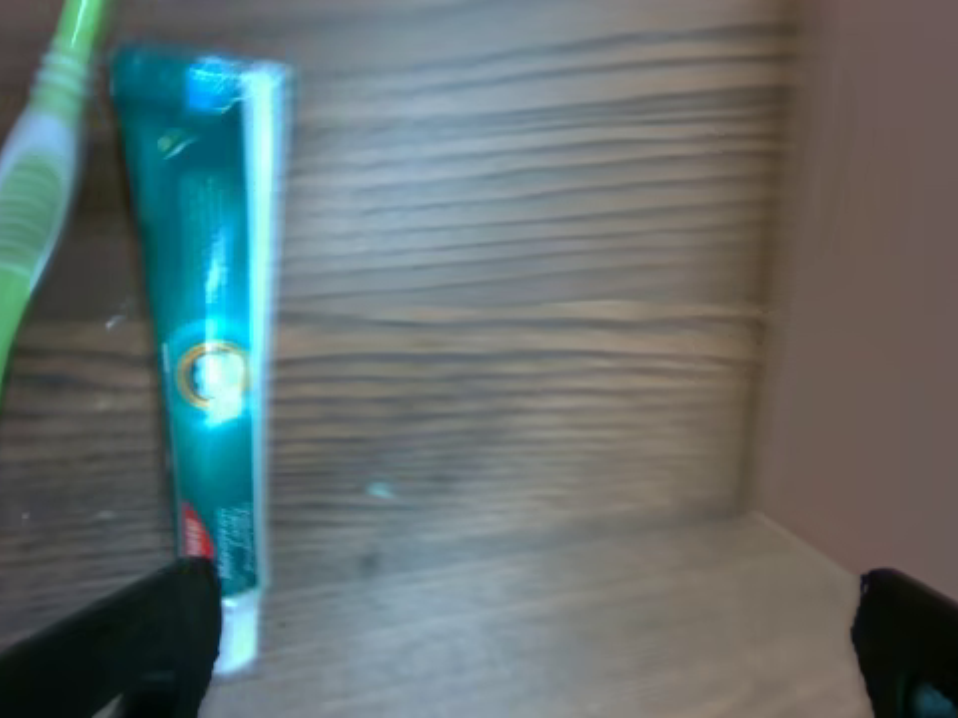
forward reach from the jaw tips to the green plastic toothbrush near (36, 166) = 6.4 cm
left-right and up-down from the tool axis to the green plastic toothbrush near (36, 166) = left: 10.3 cm, then up: 5.0 cm
